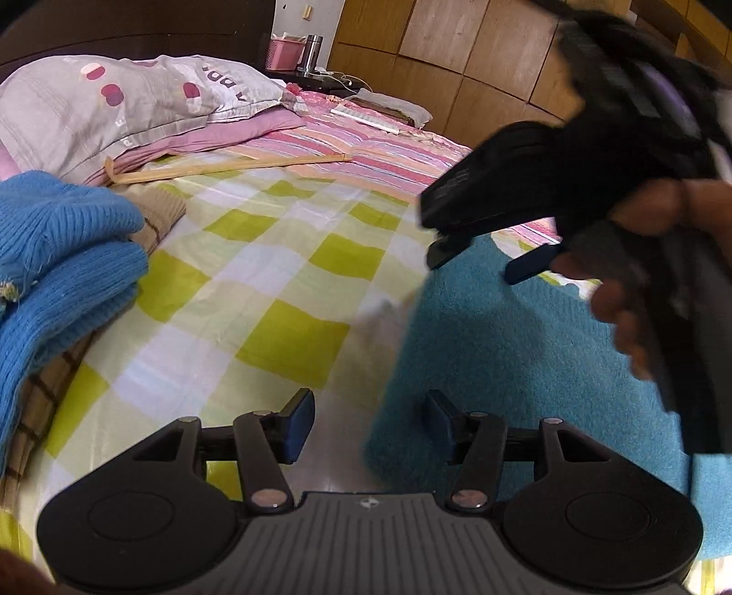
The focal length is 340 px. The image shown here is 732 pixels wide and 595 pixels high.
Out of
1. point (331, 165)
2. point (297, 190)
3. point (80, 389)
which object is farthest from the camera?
point (331, 165)

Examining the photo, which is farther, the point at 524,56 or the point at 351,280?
the point at 524,56

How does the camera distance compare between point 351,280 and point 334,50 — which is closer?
point 351,280

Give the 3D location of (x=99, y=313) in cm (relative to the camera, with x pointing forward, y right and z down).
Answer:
(14.9, -15.2, -0.2)

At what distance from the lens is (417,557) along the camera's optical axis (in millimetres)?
45

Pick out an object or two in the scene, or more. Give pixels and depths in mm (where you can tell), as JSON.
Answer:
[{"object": "grey dotted pillow", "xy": [115, 101], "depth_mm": 268}, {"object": "checked sheet", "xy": [274, 274], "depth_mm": 246}, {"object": "teal sweater", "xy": [526, 357], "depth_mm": 200}, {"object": "tan checked garment", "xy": [150, 214]}, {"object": "wooden stick", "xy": [228, 166], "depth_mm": 410}]

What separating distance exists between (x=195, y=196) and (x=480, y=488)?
0.369m

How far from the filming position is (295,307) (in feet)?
0.744

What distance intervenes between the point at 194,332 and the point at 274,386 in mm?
61

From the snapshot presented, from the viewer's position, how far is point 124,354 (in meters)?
0.160

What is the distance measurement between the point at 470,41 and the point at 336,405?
216.6 cm

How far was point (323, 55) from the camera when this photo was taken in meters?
1.643

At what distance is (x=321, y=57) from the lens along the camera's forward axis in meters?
1.649

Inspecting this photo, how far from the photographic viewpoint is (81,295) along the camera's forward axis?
0.123 metres

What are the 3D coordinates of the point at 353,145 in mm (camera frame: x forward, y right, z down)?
(651, -31, -360)

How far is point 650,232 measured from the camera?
0.096 meters

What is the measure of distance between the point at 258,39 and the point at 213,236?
3.771ft

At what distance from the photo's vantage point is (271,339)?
0.200 metres
